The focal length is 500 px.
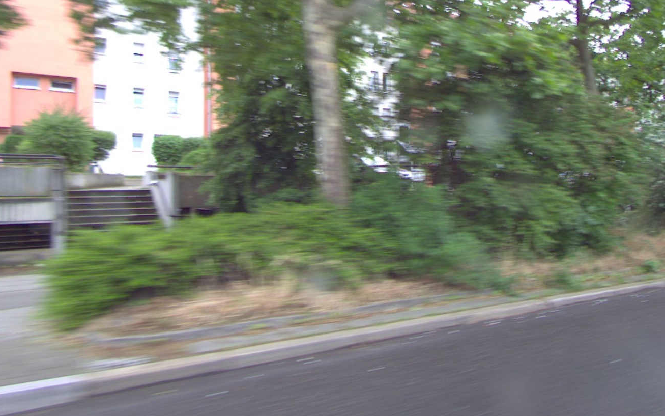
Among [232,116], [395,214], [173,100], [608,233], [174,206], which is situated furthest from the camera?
[173,100]

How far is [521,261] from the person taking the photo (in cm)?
717

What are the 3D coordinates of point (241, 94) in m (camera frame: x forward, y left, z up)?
(13.65, 2.52, 3.00)

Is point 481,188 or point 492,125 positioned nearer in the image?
point 492,125

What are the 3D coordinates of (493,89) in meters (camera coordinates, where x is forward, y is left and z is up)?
(6.73, -2.18, 1.54)

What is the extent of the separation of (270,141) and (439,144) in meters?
8.52

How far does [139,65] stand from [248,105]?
18.7 meters

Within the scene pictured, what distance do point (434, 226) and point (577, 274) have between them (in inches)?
109

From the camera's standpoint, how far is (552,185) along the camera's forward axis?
7.78m

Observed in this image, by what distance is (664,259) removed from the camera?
877 cm

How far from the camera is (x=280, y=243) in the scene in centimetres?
591

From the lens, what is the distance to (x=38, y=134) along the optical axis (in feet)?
57.1

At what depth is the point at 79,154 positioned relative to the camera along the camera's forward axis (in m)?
18.6

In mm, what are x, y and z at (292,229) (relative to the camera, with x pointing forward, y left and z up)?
(6183, 489, -255)

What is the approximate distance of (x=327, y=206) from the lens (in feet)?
21.7

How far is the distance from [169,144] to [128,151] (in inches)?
264

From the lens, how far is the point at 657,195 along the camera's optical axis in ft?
36.5

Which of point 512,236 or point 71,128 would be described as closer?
point 512,236

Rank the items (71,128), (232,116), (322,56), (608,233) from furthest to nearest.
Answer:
(71,128)
(232,116)
(608,233)
(322,56)

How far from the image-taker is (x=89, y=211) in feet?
47.0

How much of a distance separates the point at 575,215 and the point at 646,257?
1.66 m

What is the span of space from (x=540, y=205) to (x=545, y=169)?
53 centimetres

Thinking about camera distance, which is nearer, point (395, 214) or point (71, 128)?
point (395, 214)
